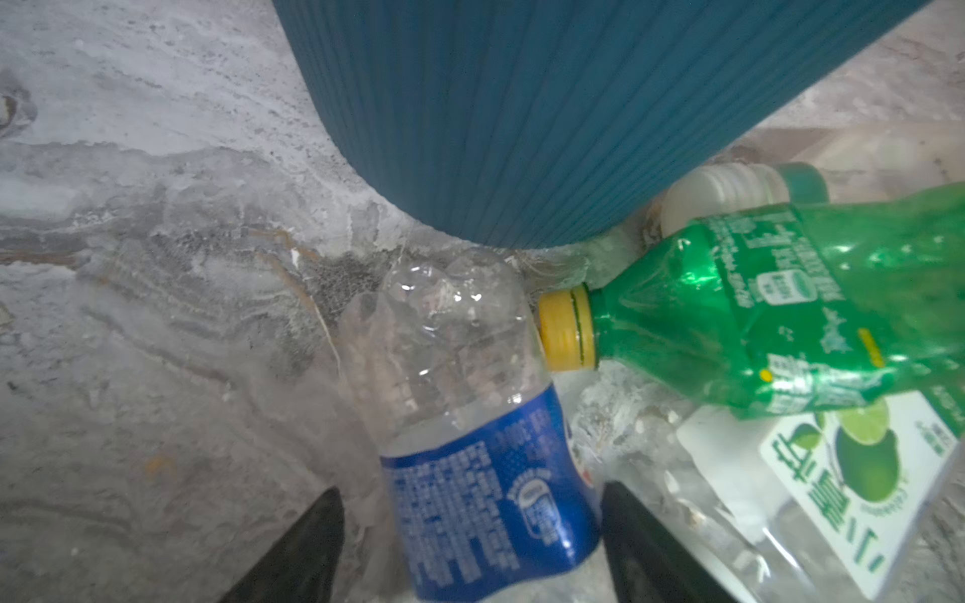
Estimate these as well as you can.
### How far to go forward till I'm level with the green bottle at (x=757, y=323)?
0.028 metres

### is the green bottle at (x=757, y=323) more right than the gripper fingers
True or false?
True

